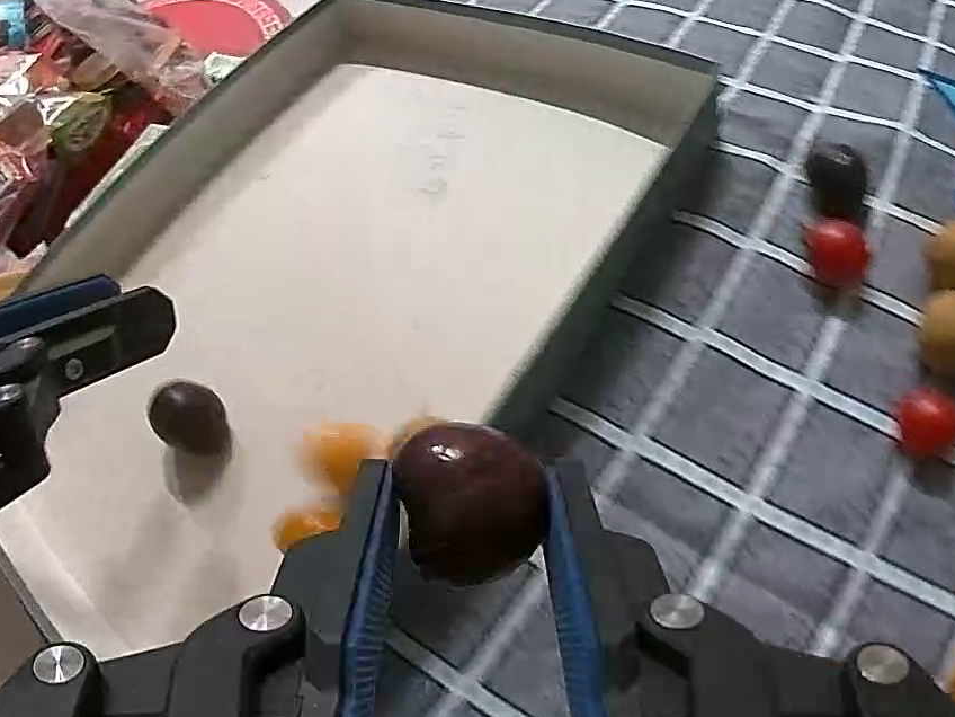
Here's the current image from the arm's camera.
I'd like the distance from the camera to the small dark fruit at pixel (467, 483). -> Its depth is about 4.1 inches.
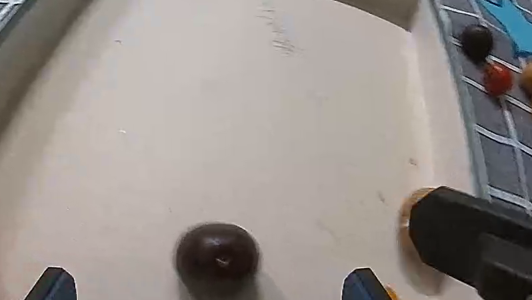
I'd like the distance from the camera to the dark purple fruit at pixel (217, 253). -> Its depth is about 4.8 inches.
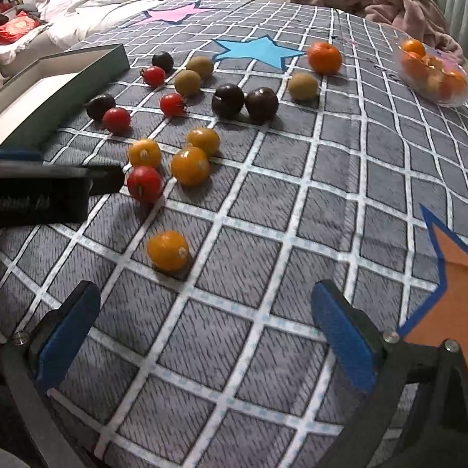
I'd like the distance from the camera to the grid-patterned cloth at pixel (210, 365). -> Its depth is about 4.0 inches.
